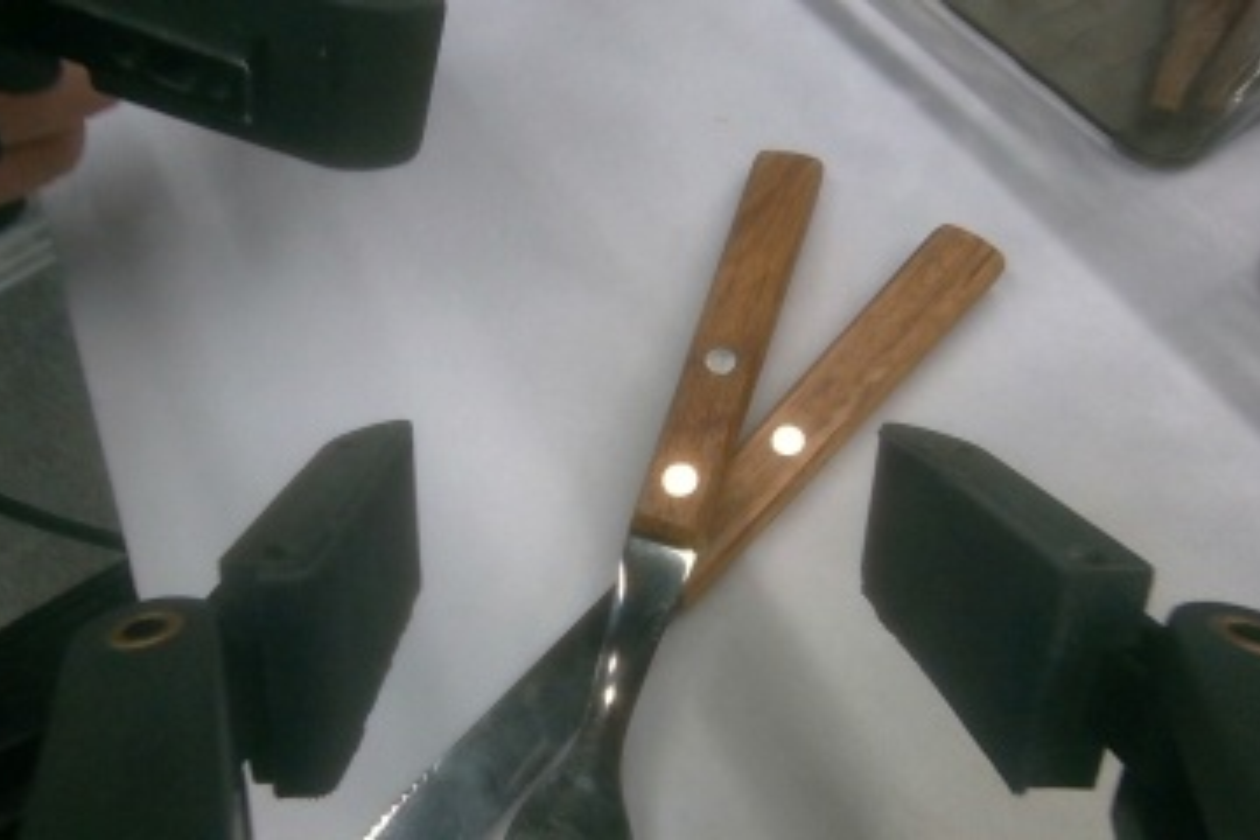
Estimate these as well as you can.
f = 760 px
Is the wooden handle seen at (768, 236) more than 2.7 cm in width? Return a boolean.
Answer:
false
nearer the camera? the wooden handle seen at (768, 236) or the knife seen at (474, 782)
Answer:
the knife
